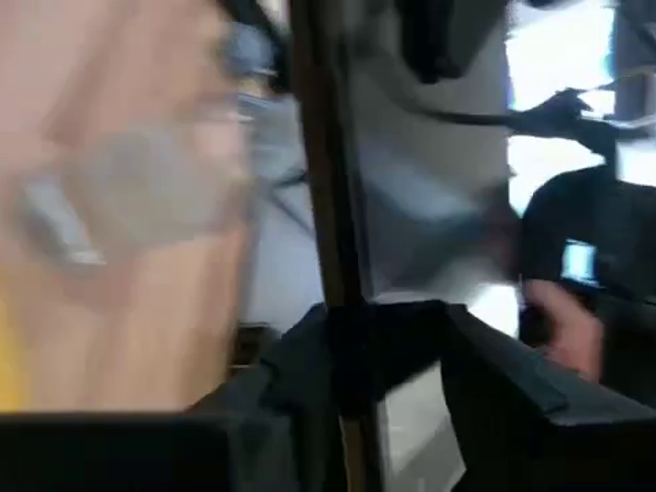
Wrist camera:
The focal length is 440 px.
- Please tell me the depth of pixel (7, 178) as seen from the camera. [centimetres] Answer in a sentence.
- In camera coordinates, pixel (7, 178) has a depth of 31.2 centimetres.
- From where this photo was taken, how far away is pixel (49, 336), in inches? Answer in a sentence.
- In camera coordinates, pixel (49, 336) has a depth of 12.2 inches.
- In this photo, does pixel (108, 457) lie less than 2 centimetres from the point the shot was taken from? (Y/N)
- N
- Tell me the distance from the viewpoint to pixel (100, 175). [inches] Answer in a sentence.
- Along the camera's viewing axis, pixel (100, 175) is 14.8 inches out.
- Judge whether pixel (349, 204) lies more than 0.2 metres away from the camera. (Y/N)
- N
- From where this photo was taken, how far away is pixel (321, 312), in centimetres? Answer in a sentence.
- From where the picture was taken, pixel (321, 312) is about 9.6 centimetres away.
